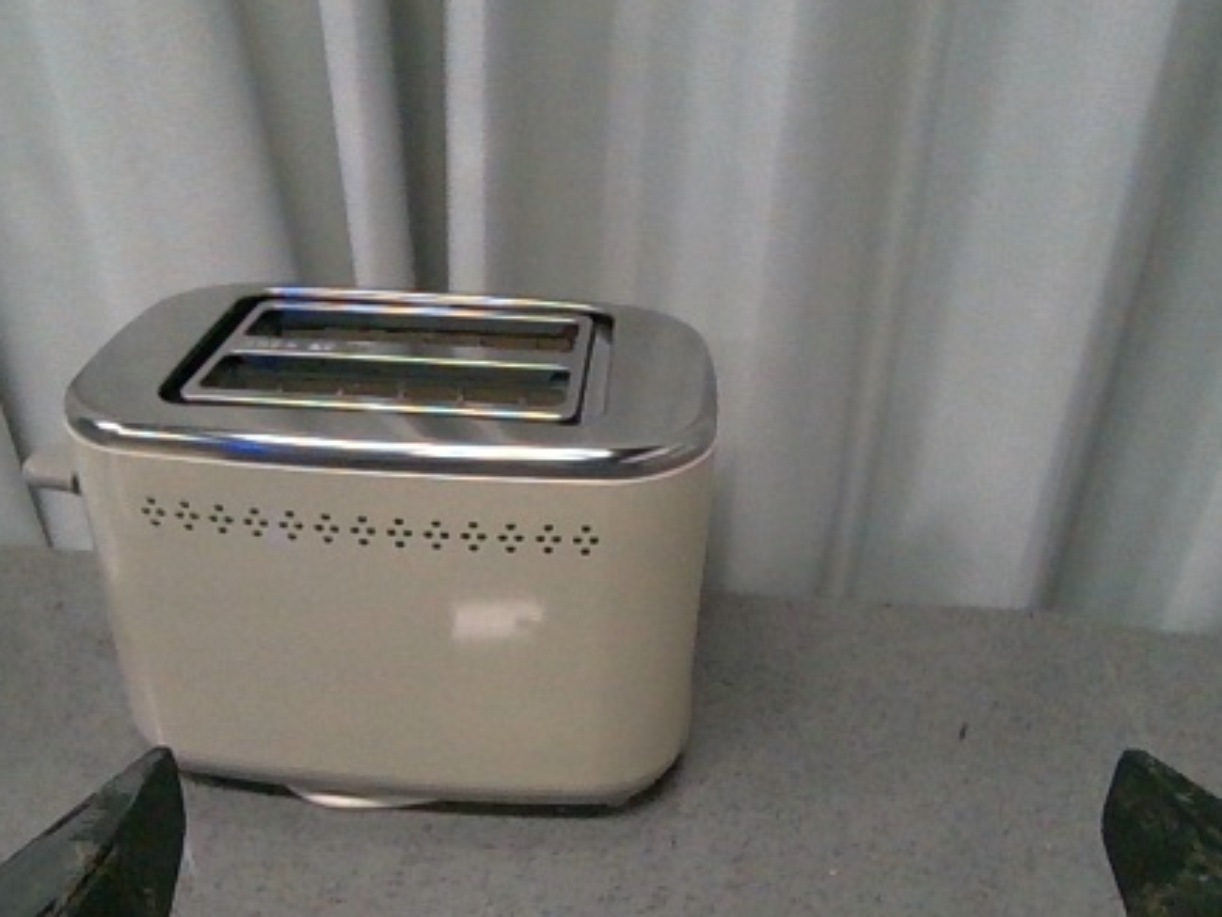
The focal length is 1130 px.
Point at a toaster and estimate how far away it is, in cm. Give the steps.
Position in the image: (399, 526)
Edges: (93, 529), (701, 569)
Apparent size = √((701 - 93)² + (569 - 529)²) = 609 px
True size ≈ 23.2 cm
Distance = focal length × true size / apparent size = 1130 × 23.2 / 609 = 43.0 cm
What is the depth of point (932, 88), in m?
0.535
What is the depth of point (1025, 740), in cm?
52.7
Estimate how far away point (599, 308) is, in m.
0.502
